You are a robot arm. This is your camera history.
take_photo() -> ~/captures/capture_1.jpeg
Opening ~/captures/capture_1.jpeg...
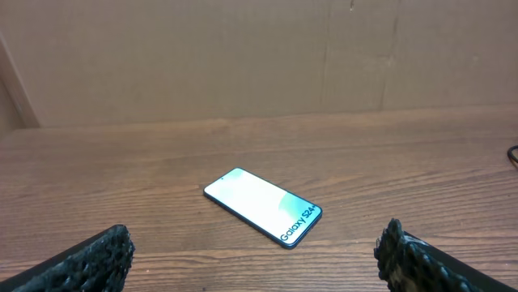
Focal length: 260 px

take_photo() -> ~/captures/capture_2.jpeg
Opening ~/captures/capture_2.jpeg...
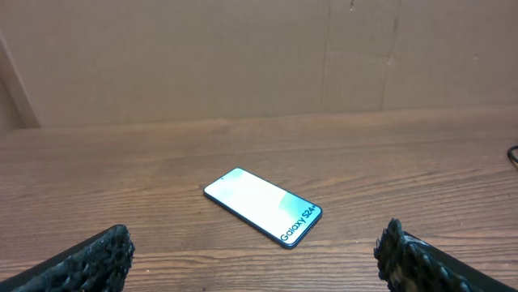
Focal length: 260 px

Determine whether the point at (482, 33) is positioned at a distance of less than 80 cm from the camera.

Yes

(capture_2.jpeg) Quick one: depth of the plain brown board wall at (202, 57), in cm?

About 55.9 cm

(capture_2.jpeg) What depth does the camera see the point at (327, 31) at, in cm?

About 54.8 cm

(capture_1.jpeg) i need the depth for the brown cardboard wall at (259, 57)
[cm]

About 56.5 cm

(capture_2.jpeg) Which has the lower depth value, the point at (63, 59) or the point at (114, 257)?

The point at (114, 257)

